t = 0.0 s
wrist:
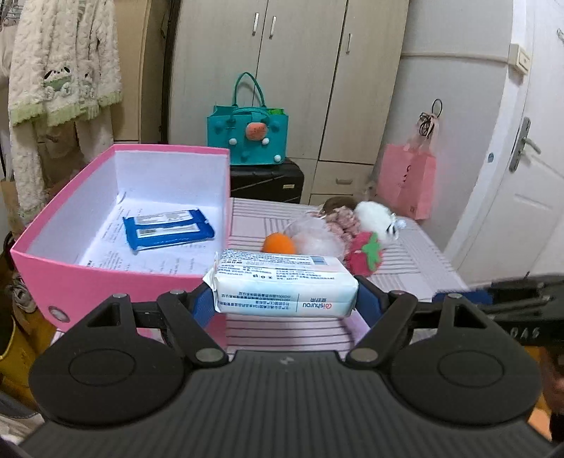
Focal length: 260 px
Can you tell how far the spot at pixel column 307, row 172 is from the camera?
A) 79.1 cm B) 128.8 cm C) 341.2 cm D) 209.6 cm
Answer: B
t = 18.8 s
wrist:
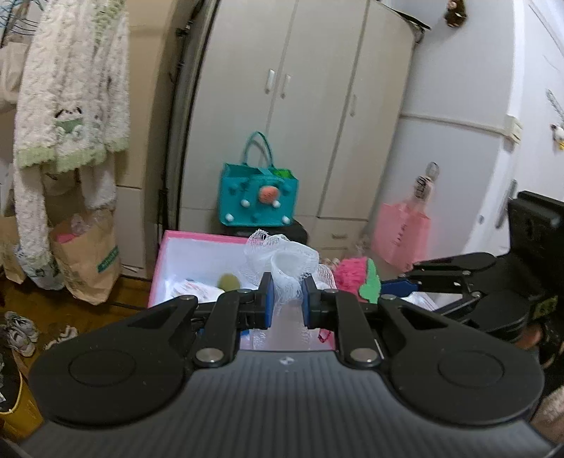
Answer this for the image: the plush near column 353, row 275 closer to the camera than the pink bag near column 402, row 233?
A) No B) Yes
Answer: B
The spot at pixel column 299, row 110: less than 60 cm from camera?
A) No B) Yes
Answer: A
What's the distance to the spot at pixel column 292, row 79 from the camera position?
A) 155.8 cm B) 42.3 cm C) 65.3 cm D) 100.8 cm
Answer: D
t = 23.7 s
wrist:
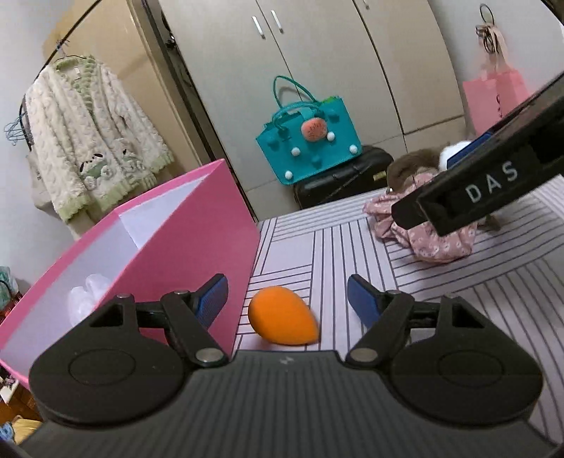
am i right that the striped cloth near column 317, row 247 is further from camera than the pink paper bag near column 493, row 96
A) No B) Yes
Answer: A
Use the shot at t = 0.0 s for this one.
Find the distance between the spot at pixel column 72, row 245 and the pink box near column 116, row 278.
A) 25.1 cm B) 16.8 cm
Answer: B
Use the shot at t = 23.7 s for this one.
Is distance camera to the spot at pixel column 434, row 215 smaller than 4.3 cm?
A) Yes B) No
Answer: B
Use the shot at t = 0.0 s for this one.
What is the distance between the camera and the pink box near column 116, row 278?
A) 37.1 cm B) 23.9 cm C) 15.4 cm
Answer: C
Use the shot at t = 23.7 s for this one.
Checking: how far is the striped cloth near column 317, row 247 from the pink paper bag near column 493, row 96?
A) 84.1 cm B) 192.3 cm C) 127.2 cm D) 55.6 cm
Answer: A
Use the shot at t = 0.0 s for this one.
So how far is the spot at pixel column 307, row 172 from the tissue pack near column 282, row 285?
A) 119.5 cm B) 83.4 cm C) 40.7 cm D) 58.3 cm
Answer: A
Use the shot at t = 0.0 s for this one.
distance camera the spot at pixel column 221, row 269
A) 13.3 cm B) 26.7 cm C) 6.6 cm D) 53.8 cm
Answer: A
